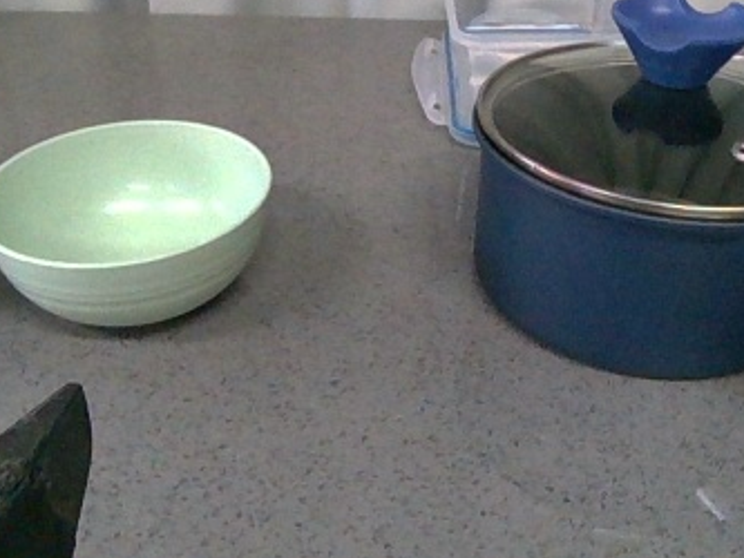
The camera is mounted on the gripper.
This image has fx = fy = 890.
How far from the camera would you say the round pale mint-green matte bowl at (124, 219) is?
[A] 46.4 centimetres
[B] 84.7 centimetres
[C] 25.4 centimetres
A
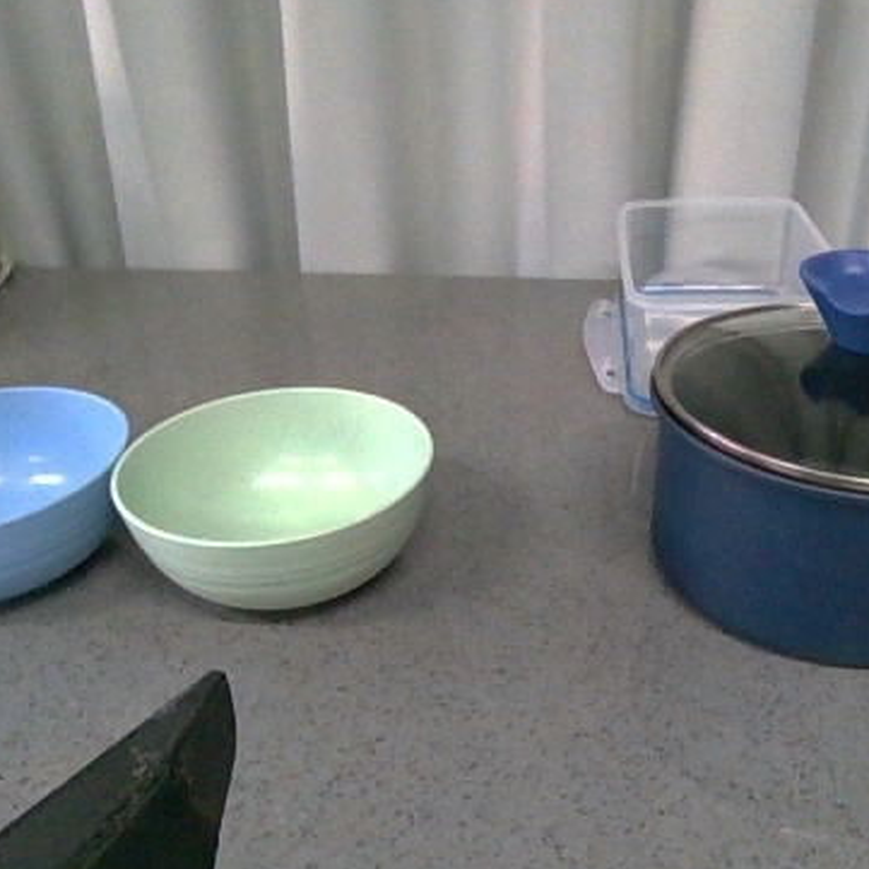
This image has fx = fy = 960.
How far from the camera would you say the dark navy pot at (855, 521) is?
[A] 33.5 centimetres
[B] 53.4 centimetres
A
